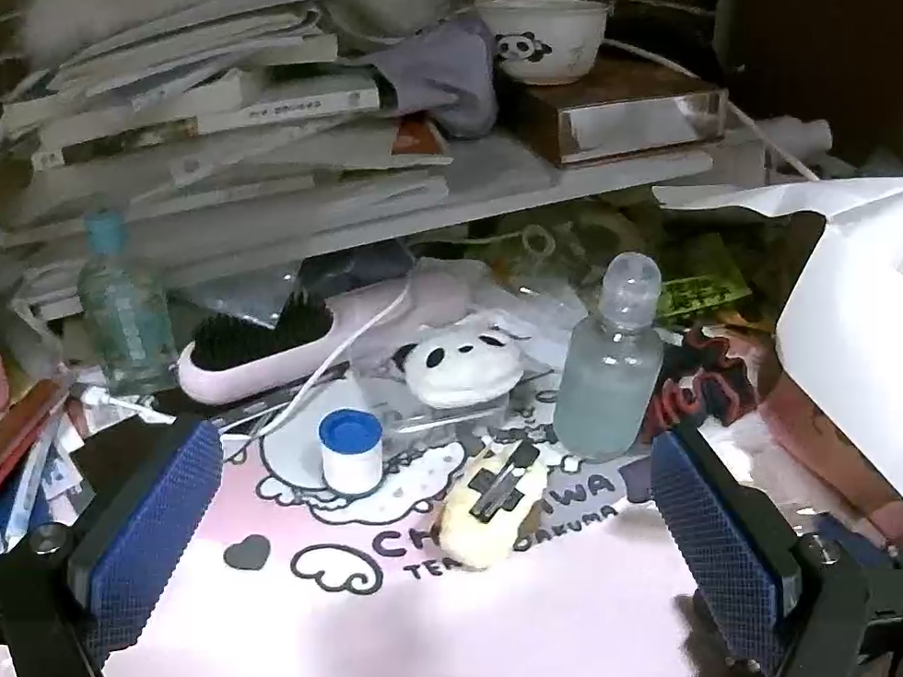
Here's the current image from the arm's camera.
Question: Does moving the panda bowl @ column 541, row 38 to where the small blue-capped jar @ column 352, row 448 is mean moving it farther from the camera or closer to the camera?
Answer: closer

Question: For horizontal centring in the photo, must the red-and-dark scrunchie @ column 702, row 388 travel left or right?
Answer: left

Question: To get to the panda pouch @ column 463, row 365, what vertical direction in the photo does the panda bowl @ column 541, row 38 need to move in?
Answer: down

Question: To end up at the panda bowl @ column 541, row 38, does the yellow plush clip @ column 490, row 512 have to move farther from the camera or closer to it?
Answer: farther

Question: Horizontally in the photo, is the path from the panda bowl @ column 541, row 38 to the pink hairbrush @ column 269, row 346 to the right or to the left?
Answer: left

